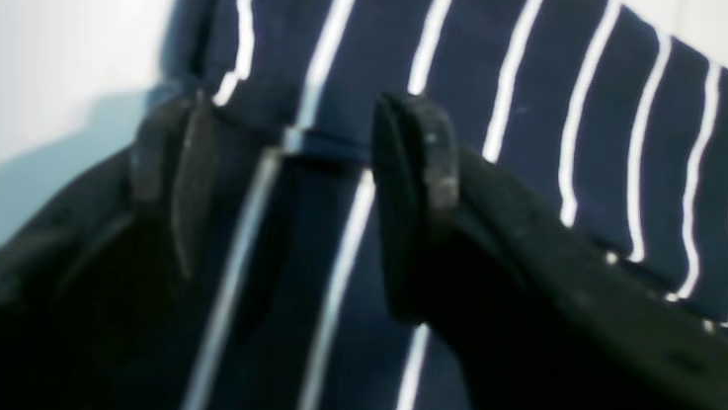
Point (25, 56) lies at roughly 10 centimeters from the camera.
The z-distance from the camera to point (649, 74) is 19 centimeters.
Point (613, 144) lies at roughly 18 centimeters from the camera.
Of point (188, 113) and point (200, 56), the more distant from the viewpoint is point (200, 56).
Point (55, 91) sits 11 centimeters from the camera.
